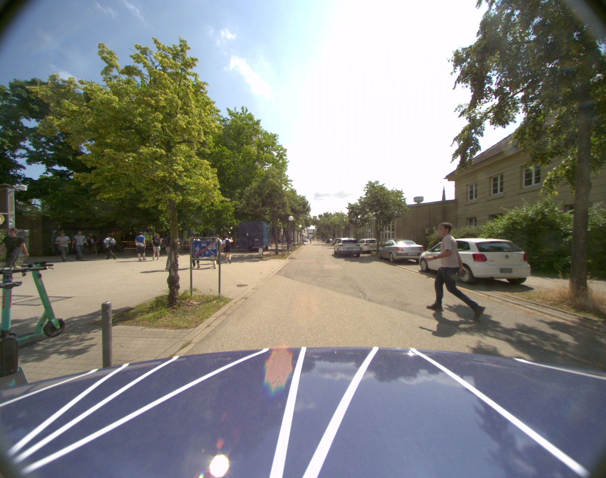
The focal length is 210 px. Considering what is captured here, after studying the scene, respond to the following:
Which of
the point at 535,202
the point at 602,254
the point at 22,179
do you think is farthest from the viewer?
the point at 22,179

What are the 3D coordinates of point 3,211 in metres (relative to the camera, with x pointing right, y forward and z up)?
(-14.38, 10.17, 1.43)

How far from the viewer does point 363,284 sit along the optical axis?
7.71 meters

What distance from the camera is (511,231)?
9471 millimetres

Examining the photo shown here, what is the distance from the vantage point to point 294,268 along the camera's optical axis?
40.5 ft

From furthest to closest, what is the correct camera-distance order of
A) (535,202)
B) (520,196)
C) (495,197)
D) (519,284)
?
(495,197), (520,196), (535,202), (519,284)

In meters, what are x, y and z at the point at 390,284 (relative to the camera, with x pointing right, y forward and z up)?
(3.11, 7.68, -1.55)

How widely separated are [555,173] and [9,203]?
69.0 ft

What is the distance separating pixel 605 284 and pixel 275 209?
1652 centimetres

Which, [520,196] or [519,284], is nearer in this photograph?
[519,284]

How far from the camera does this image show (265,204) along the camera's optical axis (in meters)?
17.6

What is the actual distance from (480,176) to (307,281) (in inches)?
774

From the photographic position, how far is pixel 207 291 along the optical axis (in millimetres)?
6759

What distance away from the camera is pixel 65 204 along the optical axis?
56.0ft

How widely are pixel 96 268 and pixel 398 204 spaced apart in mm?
18913

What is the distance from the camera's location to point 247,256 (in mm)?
17869

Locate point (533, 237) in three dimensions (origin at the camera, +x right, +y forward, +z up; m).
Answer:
(9.56, 8.87, 0.16)

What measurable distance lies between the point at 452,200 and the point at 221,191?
24153 mm

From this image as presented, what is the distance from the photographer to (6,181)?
17024 mm

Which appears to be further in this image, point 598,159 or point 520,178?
point 520,178

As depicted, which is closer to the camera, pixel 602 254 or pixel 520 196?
pixel 602 254

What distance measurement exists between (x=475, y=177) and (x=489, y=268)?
17.6 meters

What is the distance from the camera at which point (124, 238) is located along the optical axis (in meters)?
25.8
